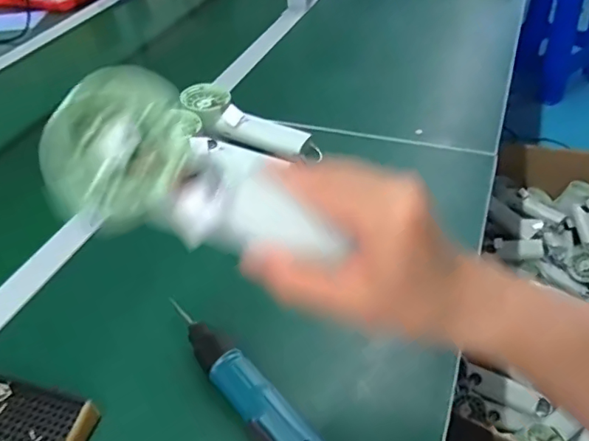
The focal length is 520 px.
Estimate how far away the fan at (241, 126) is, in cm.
64.5
